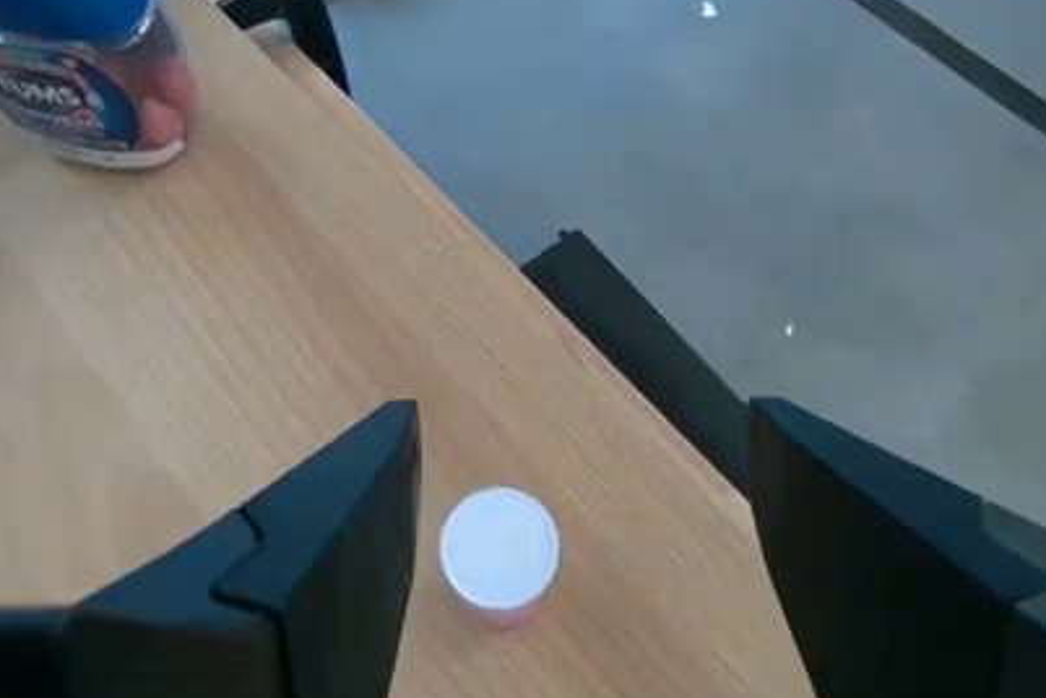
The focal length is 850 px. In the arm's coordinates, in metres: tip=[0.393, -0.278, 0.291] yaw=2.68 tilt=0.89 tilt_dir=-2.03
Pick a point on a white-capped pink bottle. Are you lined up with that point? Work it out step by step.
White-capped pink bottle: at (500, 553)
Going straight down, the gripper lands at: (558, 621)
Gap right in the picture ≈ -0.015 m
Gap up in the picture ≈ 0.005 m
Picture right, in the arm's axes = (cos(yaw), sin(yaw)) = (cos(2.68), sin(2.68)) = (-0.895, 0.445)
Picture up, in the arm's axes = (-sin(yaw), cos(yaw)) = (-0.445, -0.895)
Move = gap right × picture right + gap up × picture up = -0.015 × (-0.895, 0.445) + 0.005 × (-0.445, -0.895) = (0.011, -0.011) m
New position = tip + move = (0.393, -0.278) + (0.011, -0.011) = (0.404, -0.289) m
Distance to move = √(0.011² + (-0.011)²) = 0.016 m
Lined up (within 0.02 m)? 0.016 < 0.02, so yes
